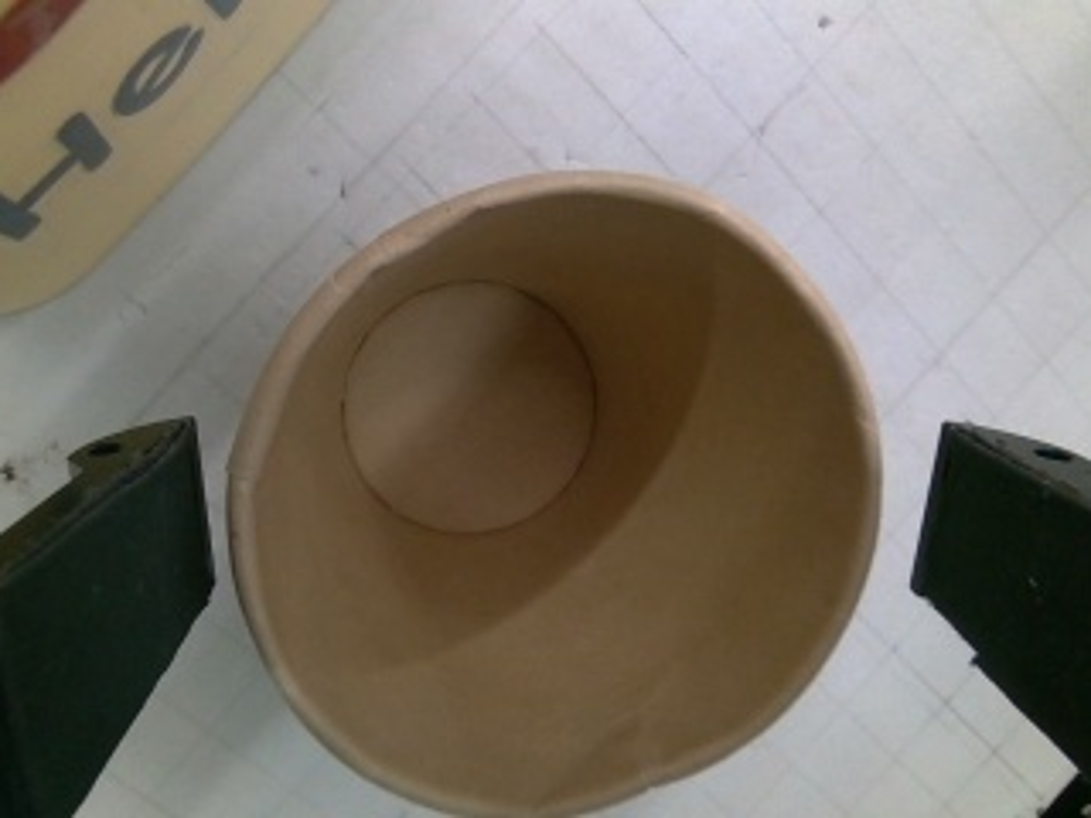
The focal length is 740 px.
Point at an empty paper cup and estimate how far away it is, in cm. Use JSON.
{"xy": [550, 495], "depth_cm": 16.3}
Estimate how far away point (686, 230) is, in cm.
8.4
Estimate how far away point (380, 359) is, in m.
0.153
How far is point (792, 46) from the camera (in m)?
0.161
